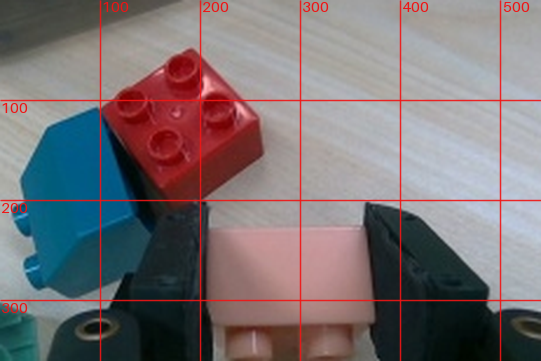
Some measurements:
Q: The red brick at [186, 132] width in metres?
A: Roughly 0.031 metres.
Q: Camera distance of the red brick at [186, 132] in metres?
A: I'd say 0.131 metres.
